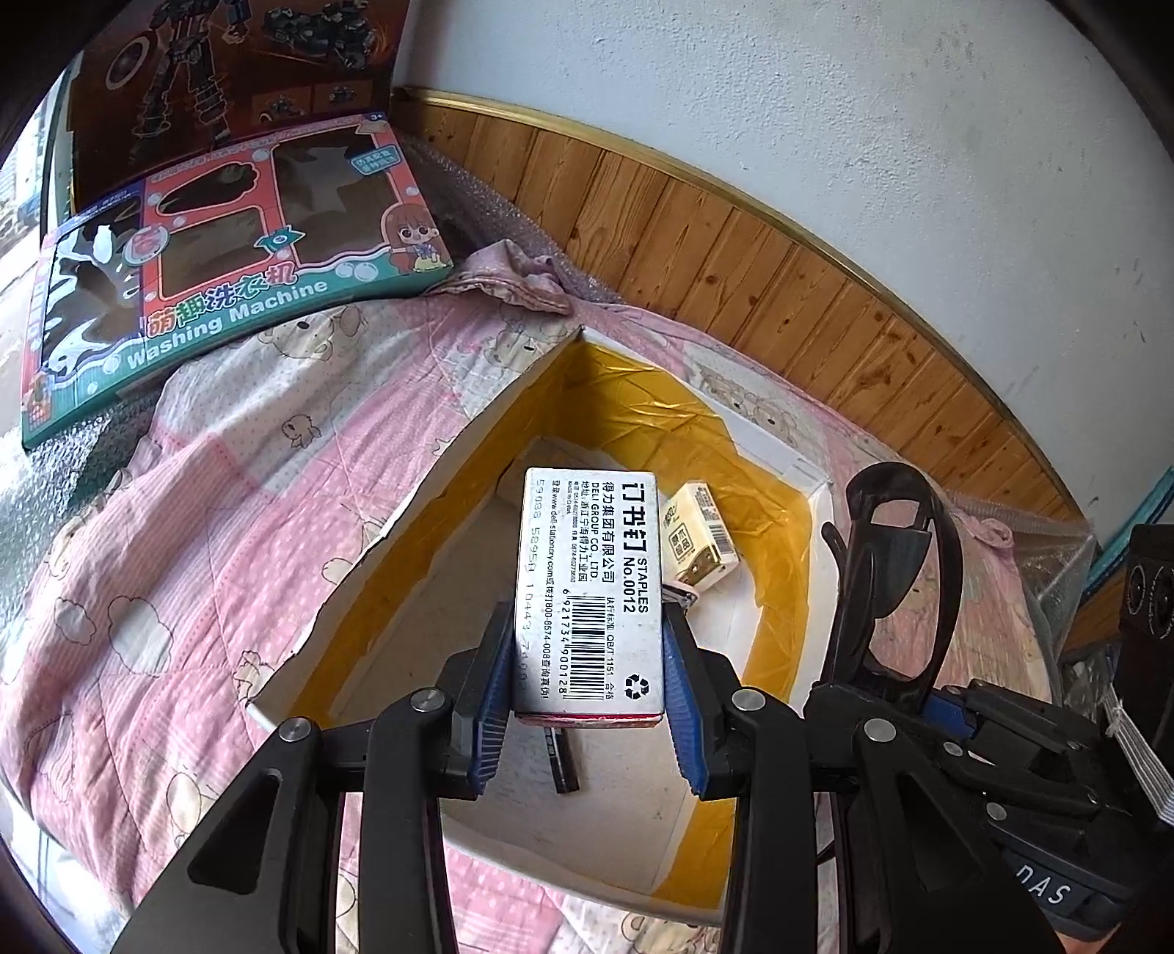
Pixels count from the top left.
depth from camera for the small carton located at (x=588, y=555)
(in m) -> ~0.117 metres.
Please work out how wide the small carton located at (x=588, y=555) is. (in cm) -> ~3.6 centimetres.
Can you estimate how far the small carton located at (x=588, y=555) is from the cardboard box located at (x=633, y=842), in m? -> ~0.226 metres.
